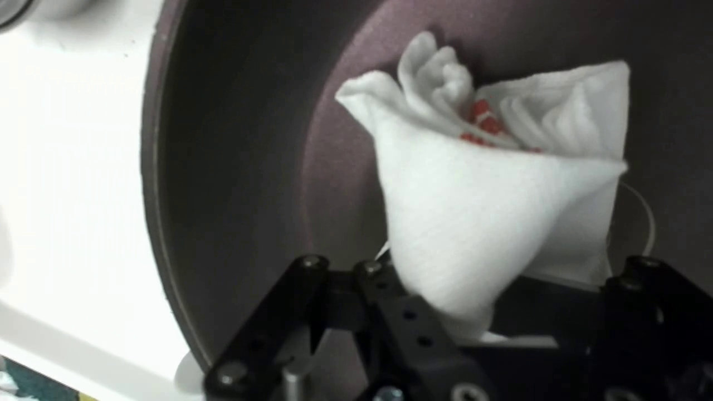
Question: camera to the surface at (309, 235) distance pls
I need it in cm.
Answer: approx. 20.3 cm

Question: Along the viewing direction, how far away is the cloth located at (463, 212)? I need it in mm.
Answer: approx. 113 mm

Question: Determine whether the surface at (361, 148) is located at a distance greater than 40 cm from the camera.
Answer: no

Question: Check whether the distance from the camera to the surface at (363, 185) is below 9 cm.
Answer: no

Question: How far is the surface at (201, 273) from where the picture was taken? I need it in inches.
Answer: approx. 6.9 in

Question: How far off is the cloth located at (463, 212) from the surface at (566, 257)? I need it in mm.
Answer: approx. 48 mm

